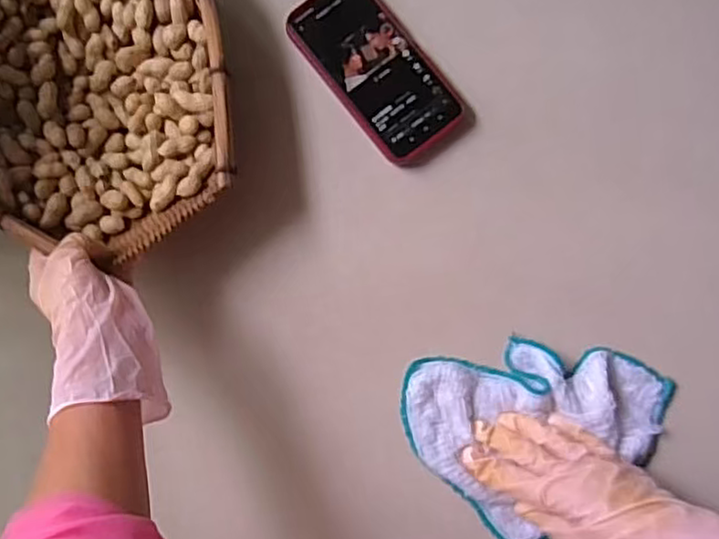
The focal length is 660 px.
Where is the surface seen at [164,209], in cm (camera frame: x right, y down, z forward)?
(-15.8, -4.8, 52.5)

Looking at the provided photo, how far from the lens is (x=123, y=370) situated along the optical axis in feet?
1.339

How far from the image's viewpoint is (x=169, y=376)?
0.564 m

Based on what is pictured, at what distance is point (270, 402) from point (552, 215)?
0.991 feet

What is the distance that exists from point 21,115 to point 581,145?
0.491 meters

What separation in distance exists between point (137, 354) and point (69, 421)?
0.072m

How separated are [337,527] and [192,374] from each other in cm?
18.3

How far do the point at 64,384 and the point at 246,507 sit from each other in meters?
0.238

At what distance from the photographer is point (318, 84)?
0.600 metres

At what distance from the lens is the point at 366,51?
1.978ft

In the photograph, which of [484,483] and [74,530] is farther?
[484,483]

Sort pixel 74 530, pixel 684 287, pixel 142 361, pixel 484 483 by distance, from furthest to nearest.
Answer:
pixel 684 287, pixel 484 483, pixel 142 361, pixel 74 530

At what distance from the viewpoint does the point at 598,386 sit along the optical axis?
0.575 meters

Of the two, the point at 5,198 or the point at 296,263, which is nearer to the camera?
the point at 5,198

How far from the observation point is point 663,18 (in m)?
0.655

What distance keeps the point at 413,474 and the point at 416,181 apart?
256 millimetres

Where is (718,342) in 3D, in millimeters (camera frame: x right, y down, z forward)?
(301, 65, 621)

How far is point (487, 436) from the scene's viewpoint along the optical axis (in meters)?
0.566

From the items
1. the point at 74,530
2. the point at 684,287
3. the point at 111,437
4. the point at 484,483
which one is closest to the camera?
the point at 74,530

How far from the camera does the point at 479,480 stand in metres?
0.560

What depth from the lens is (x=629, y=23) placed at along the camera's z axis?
653mm

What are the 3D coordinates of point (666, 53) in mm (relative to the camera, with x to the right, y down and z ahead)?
(262, -186, 650)

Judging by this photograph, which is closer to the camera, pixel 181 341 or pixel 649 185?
pixel 181 341
